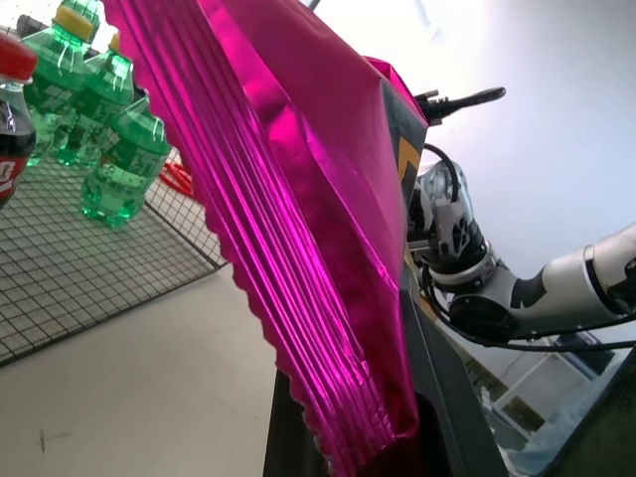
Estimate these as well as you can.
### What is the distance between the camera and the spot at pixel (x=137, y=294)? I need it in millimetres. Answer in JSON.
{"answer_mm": 355}

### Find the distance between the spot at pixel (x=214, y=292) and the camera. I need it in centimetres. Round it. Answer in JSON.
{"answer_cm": 44}

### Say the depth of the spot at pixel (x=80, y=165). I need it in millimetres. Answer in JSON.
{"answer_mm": 453}

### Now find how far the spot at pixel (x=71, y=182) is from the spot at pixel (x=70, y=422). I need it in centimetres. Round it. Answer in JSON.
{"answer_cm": 29}

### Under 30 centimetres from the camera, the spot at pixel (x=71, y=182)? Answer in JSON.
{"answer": false}

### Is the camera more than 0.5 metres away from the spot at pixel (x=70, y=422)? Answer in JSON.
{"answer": false}

